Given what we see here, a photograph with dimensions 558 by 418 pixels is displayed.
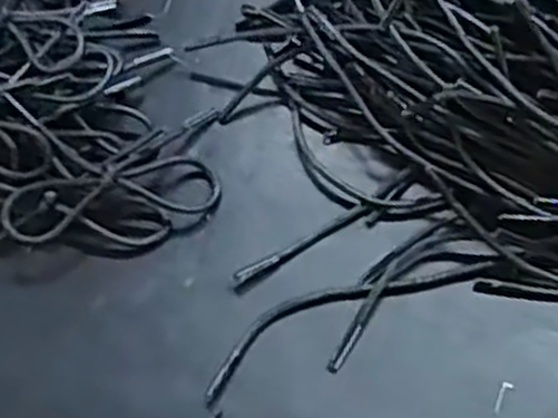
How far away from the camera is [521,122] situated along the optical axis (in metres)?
0.283

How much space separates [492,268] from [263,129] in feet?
0.309

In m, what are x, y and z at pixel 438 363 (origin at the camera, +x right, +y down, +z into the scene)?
(0.051, 0.048, 0.286)

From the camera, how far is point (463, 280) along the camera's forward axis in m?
0.296

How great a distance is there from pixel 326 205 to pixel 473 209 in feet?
0.165

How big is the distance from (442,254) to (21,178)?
5.56 inches

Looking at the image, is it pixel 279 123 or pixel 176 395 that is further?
pixel 279 123

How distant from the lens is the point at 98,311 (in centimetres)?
30.3

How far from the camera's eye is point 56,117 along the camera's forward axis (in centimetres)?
31.6

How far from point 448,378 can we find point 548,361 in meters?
0.032

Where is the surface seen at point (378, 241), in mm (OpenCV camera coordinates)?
(34, 11, 305)

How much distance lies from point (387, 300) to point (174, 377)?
71 millimetres

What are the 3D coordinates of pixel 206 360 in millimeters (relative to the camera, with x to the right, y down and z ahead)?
(-22, 47, 292)

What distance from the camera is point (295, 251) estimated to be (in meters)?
0.306

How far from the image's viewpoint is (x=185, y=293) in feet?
0.997

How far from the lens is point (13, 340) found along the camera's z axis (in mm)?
306

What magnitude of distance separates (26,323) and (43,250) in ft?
0.081

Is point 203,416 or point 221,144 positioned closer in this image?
point 203,416

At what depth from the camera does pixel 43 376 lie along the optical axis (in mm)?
300

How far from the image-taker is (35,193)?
305mm

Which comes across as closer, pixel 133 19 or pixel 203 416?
pixel 203 416
